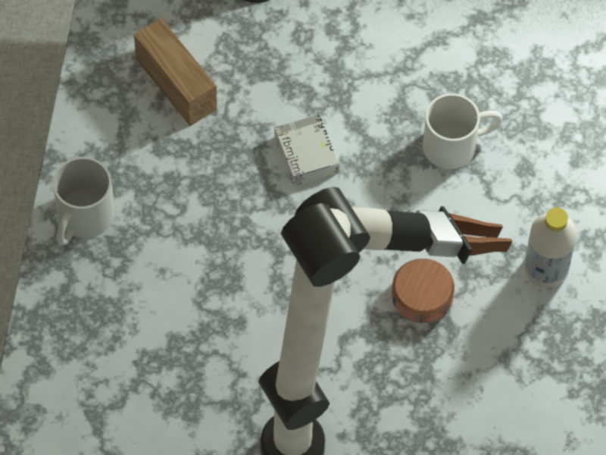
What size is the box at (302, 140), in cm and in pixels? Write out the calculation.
Actual size ≈ 8.8 cm
Opposite edges: (295, 121), (317, 178)
Size in pixels = √((317 − 295)² + (178 − 121)²) = 61 px
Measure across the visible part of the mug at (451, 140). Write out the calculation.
Actual size ≈ 10.4 cm
Opposite edges: (439, 167), (471, 101)
Size in pixels = √((471 − 439)² + (167 − 101)²) = 73 px
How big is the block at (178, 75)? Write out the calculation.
Actual size ≈ 15.2 cm
Opposite edges: (141, 29), (209, 113)
Size in pixels = √((209 − 141)² + (113 − 29)²) = 108 px
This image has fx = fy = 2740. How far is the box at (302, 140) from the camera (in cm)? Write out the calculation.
Depth = focal length × actual size / size in pixels = 2740 × 8.8 / 61 = 395.3 cm
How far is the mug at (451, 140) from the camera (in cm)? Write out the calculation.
Depth = focal length × actual size / size in pixels = 2740 × 10.4 / 73 = 390.4 cm
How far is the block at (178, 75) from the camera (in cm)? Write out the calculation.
Depth = focal length × actual size / size in pixels = 2740 × 15.2 / 108 = 385.6 cm
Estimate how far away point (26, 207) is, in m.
4.592
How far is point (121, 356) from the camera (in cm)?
372.4
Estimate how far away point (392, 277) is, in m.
3.782
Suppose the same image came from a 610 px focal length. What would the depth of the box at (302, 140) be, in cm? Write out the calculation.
Depth = focal length × actual size / size in pixels = 610 × 8.8 / 61 = 88.0 cm
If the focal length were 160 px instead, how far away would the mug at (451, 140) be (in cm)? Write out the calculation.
Depth = focal length × actual size / size in pixels = 160 × 10.4 / 73 = 22.8 cm
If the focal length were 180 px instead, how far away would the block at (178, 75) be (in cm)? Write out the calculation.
Depth = focal length × actual size / size in pixels = 180 × 15.2 / 108 = 25.3 cm
